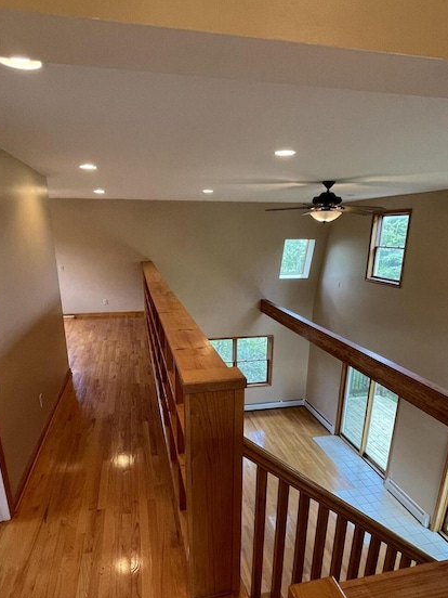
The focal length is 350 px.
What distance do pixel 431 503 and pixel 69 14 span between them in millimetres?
5893

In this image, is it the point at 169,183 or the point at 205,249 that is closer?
the point at 169,183

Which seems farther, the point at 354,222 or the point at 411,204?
the point at 354,222

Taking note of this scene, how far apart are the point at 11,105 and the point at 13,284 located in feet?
4.01

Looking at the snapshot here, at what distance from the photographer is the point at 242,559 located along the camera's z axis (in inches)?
106

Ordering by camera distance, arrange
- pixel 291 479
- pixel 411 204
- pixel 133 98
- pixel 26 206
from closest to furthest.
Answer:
pixel 291 479, pixel 133 98, pixel 26 206, pixel 411 204

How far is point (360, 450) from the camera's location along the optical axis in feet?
20.2

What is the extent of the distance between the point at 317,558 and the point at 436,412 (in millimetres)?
2103

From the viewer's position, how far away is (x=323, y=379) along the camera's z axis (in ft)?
25.1

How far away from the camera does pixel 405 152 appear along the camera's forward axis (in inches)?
110

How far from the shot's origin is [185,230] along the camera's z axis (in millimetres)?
6850

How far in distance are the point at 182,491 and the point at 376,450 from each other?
5241mm

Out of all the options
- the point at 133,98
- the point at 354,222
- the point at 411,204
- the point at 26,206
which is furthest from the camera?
the point at 354,222

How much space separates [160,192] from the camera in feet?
17.2

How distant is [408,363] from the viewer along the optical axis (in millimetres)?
5386

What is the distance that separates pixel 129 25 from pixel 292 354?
7879 millimetres

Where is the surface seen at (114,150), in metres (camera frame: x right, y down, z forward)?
(-0.77, -1.00, 2.64)

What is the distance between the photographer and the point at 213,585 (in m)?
1.48

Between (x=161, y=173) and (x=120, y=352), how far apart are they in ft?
8.69

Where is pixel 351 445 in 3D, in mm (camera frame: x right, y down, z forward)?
(2416, 2835, 6447)

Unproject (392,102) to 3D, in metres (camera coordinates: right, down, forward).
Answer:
(0.76, -0.86, 1.79)

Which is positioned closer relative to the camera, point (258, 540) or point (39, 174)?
point (258, 540)

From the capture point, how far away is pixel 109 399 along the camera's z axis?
142 inches
